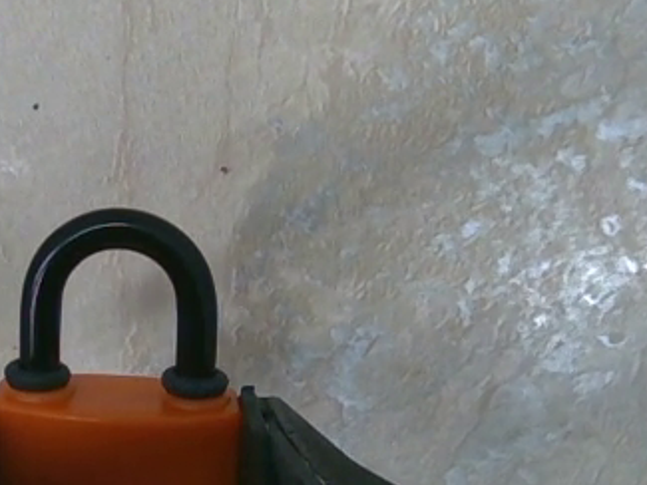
Please estimate how far the spot at pixel (532, 466) lies from the spot at pixel (562, 142). I need it in mm.
=> 71 millimeters
Please estimate how far the spot at pixel (438, 255) lies from the spot at pixel (229, 253). I need it in mm.
=> 44 millimeters
Please estimate how far the spot at pixel (319, 128) lies from the spot at pixel (361, 116). I need it in mm.
=> 9 millimeters
Find the distance between the spot at pixel (319, 128) and the camera. I need it in mm.
=> 185 millimeters
